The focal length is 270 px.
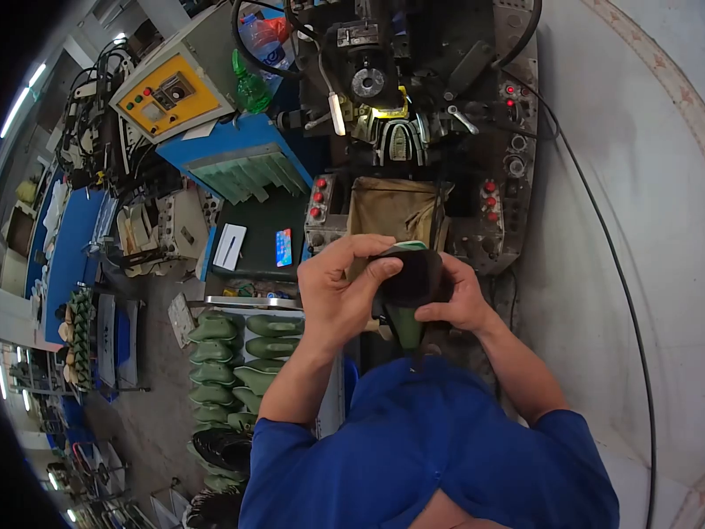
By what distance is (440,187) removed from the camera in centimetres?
69.9

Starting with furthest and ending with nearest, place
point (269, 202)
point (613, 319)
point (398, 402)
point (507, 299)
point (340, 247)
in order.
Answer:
point (507, 299) → point (269, 202) → point (613, 319) → point (398, 402) → point (340, 247)

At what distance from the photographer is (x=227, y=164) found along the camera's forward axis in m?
0.942

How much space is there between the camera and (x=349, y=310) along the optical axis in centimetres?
27.1

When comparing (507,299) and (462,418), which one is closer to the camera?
(462,418)

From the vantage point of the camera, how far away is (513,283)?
1.476 meters

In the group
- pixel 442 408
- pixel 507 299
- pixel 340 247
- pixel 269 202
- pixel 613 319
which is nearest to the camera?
pixel 340 247

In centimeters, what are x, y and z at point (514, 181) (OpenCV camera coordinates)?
(64.9, -34.6, 92.9)

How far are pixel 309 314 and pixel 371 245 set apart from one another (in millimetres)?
96

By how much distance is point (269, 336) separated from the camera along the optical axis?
36.42 inches

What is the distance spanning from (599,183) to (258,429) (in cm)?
109.3

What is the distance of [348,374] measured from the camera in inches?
46.68

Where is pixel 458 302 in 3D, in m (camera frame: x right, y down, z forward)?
(0.139, 0.051, 0.337)

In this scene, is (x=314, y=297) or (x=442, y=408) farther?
(x=442, y=408)

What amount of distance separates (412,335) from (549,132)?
3.873 ft

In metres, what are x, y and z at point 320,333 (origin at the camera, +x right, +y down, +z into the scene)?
(-0.035, 0.072, 0.280)

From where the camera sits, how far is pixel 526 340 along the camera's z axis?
1.183 m

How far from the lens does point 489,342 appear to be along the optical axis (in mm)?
360

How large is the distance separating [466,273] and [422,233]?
422mm

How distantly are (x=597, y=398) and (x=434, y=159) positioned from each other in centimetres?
88.6

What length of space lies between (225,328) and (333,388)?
0.528m

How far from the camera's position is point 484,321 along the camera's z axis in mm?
352

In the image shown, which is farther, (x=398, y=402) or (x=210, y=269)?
(x=210, y=269)
